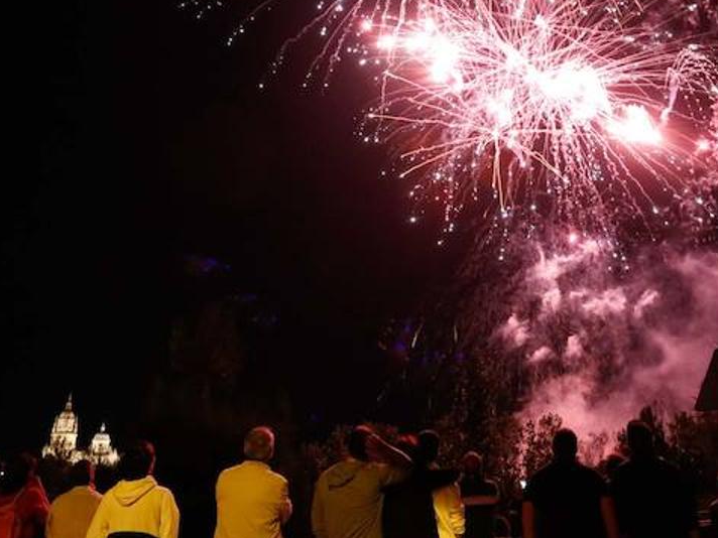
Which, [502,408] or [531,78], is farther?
[502,408]

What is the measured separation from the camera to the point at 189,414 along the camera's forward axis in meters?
24.5

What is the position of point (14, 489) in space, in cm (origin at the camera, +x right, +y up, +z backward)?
(-263, -167, -641)

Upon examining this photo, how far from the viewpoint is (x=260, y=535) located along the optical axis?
17.1 ft

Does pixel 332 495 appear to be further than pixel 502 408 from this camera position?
No

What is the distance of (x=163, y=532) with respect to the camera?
18.5ft

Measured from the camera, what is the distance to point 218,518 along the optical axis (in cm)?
532

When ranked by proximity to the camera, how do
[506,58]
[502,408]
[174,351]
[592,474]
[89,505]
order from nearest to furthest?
[592,474]
[89,505]
[506,58]
[174,351]
[502,408]

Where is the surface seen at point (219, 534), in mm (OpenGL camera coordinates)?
(-892, -1721, -5344)

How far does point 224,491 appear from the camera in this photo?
5384mm

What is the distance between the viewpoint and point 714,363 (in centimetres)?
777

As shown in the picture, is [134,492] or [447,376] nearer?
[134,492]

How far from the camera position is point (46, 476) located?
5697 cm

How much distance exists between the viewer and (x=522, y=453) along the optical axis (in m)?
33.9

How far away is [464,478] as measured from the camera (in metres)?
6.61

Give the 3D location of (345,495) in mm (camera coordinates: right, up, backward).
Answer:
(-70, -1454, -5196)

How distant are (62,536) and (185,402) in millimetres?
20200

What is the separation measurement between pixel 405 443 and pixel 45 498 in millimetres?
2924

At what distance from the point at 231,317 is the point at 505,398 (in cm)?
1192

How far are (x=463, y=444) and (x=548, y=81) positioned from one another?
19.3 meters

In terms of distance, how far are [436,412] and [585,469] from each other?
27.7 meters

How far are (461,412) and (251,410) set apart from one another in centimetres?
930

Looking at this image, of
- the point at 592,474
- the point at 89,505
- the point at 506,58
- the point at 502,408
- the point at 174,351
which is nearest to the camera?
the point at 592,474
